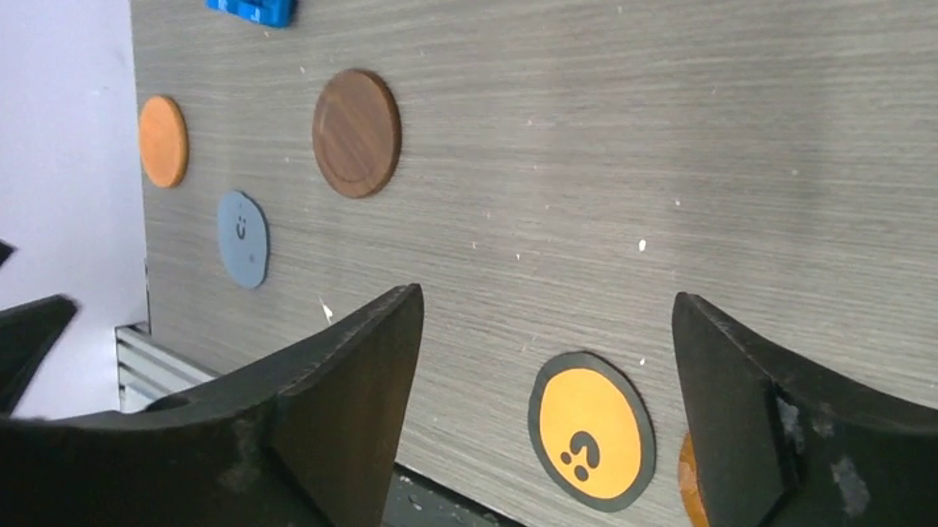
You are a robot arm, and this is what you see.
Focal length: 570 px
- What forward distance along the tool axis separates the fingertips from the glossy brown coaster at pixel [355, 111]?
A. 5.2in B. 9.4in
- B.
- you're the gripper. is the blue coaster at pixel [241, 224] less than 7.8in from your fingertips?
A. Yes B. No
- B.
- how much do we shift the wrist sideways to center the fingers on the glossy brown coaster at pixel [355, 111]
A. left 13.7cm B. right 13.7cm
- A.
